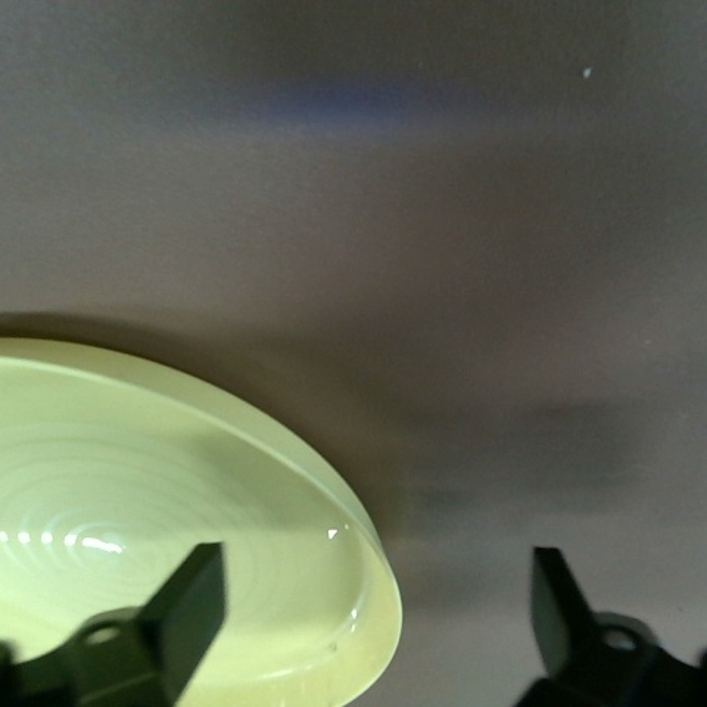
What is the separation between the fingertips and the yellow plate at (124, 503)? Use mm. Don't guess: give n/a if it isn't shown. 78
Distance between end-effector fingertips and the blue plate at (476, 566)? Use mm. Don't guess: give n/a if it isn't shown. n/a
